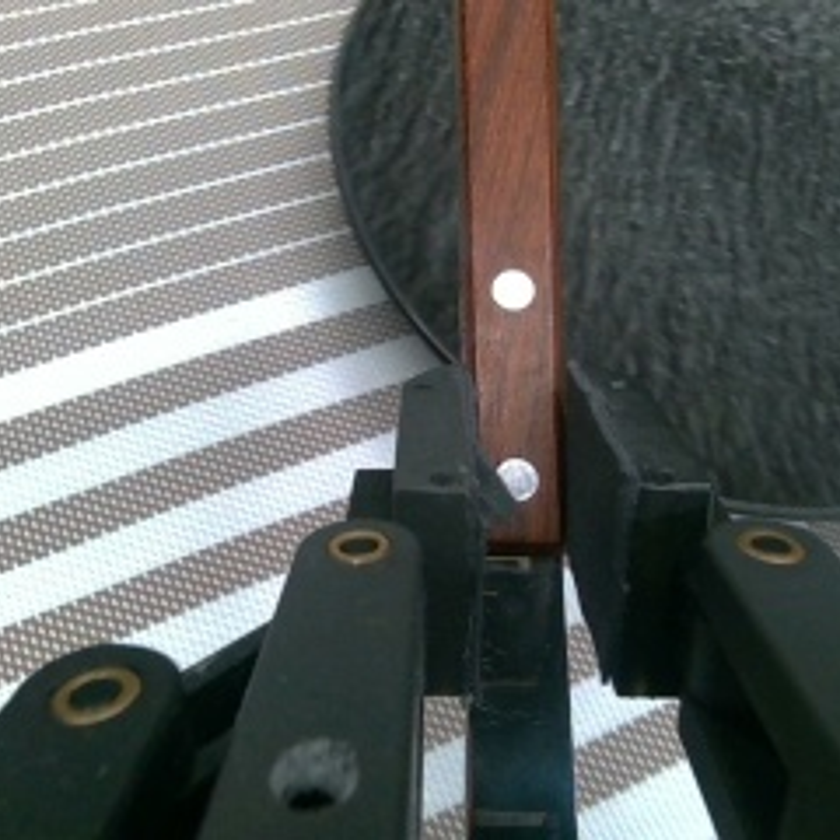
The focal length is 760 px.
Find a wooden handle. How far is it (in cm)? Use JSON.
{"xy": [509, 89], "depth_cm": 9.9}
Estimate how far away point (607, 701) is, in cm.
16.2
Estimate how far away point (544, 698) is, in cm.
8.6
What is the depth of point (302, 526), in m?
0.170
